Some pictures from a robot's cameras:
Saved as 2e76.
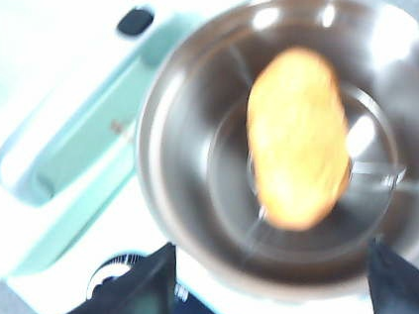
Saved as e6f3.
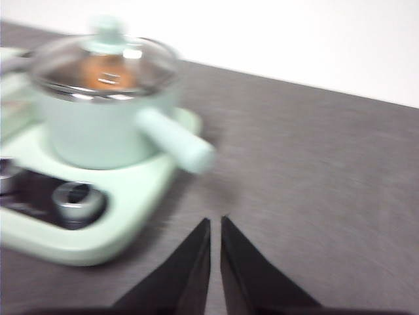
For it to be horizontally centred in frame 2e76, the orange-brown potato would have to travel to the left.
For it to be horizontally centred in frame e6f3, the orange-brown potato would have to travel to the right.
